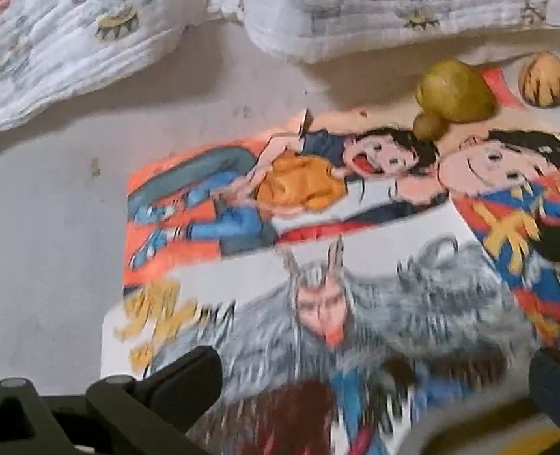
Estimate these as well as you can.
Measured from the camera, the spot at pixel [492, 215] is 307 mm away.
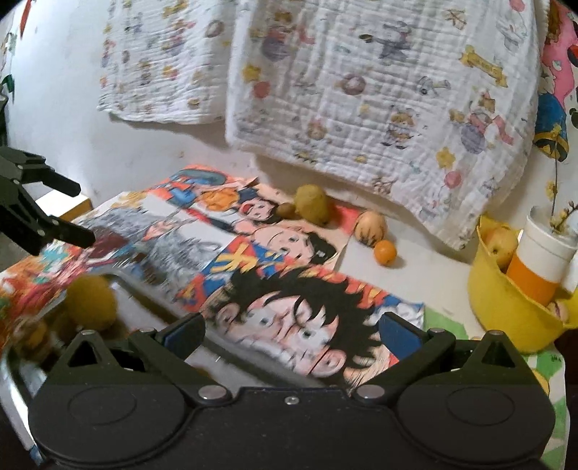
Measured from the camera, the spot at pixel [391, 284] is 338 mm away.
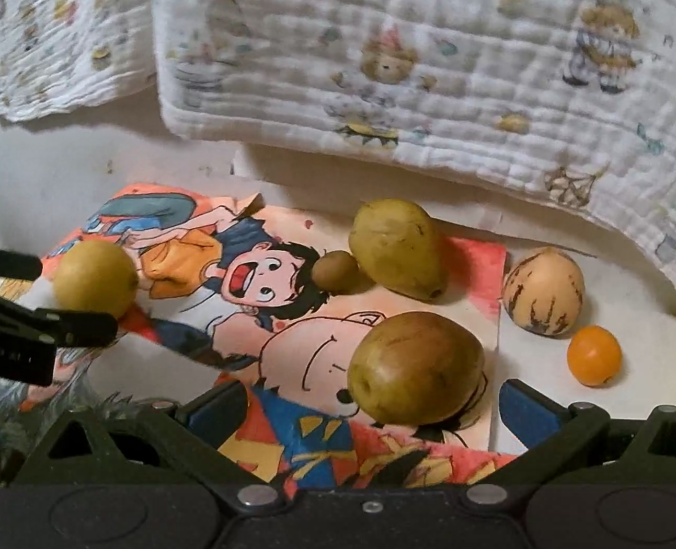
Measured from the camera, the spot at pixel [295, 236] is 297 mm away.
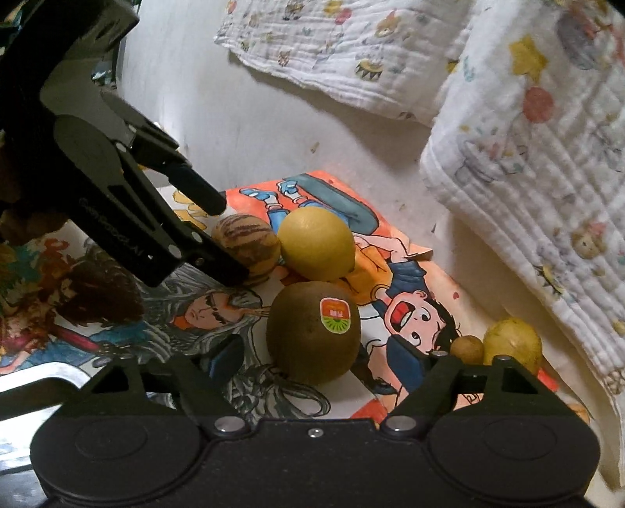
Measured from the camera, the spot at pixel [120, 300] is 162 mm away.
